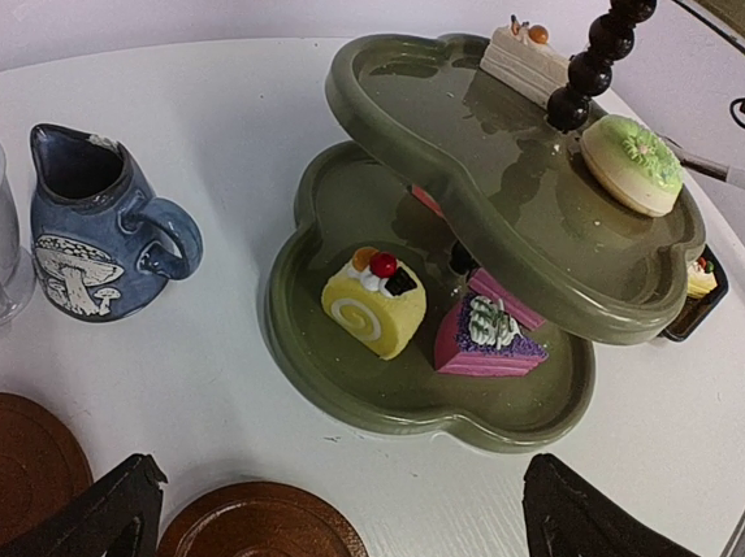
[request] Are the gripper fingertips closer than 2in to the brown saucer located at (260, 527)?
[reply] no
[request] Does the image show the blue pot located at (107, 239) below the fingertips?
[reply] No.
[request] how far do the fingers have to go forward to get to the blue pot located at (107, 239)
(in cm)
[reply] 12.7cm.
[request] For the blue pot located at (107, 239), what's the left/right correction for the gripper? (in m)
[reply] 0.122m to the left, approximately.
